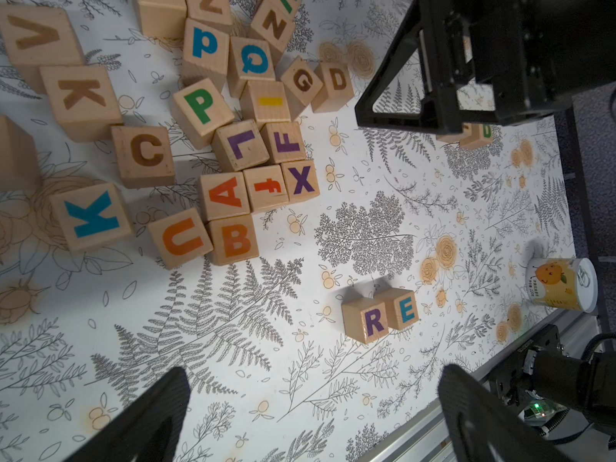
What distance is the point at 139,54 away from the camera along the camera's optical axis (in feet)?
0.620

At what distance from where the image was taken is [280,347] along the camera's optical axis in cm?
22.4

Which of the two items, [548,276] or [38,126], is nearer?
[38,126]

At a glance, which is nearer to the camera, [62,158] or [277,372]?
[62,158]

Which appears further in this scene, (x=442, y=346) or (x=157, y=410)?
(x=442, y=346)

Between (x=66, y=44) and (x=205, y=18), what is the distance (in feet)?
0.276

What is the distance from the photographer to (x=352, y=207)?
0.270 meters

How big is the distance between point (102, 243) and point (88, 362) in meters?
0.073

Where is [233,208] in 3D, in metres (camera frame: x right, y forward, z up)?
(-0.052, 0.184, 0.015)

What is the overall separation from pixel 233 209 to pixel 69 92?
10.6 centimetres

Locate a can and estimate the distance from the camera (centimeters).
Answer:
(562,287), 38.1 centimeters

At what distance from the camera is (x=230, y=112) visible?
0.615 feet

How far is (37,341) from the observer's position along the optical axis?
155 mm

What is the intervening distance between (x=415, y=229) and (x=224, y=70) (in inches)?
9.88

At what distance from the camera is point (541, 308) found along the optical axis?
1.452 feet

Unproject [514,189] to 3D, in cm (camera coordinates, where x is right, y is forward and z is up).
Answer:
(34.6, 42.9, 6.4)

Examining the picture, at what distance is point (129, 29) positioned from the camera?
18.7 cm

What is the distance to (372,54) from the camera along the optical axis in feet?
0.976
